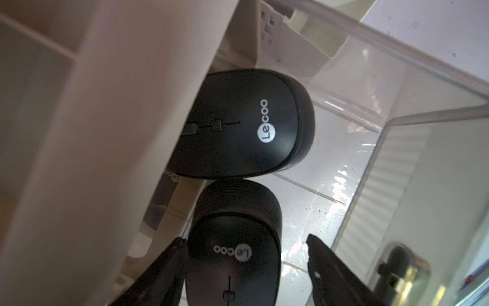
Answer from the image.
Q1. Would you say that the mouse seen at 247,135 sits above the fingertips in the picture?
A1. yes

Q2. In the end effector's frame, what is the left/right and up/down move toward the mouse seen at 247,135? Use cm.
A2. 0.1 cm right, 5.3 cm up

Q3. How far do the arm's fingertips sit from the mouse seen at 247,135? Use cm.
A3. about 5.8 cm

